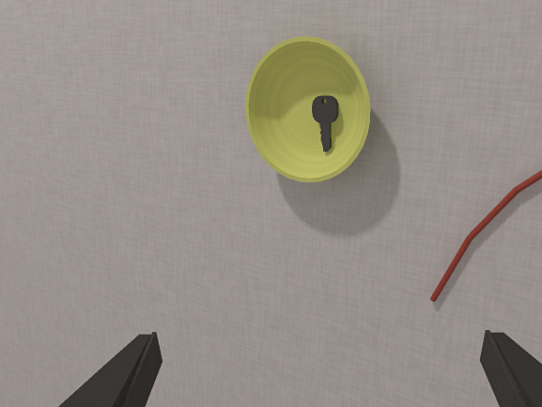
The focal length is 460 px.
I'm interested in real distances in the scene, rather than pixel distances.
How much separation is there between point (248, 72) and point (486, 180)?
185 millimetres

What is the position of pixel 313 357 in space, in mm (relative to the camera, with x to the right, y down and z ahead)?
(35, 125, 375)

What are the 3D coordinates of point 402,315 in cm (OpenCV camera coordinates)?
(9.3, 7.9, 32.0)

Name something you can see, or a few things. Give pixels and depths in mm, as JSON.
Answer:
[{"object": "bowl", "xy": [290, 108], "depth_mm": 327}, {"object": "key", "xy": [325, 117], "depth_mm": 308}]

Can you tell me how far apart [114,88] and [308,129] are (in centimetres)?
20.7

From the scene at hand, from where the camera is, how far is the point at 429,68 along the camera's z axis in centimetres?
27.1

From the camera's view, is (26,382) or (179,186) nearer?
(179,186)

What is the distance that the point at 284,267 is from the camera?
0.369 metres

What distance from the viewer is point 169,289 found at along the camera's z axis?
1.490ft

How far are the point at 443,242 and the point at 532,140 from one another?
0.082 metres

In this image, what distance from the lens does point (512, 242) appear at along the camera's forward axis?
268 millimetres

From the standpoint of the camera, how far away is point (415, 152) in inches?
11.34

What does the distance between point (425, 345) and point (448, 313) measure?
32mm

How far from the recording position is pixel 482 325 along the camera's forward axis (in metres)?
0.290

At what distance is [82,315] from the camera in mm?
552

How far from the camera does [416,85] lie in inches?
10.94
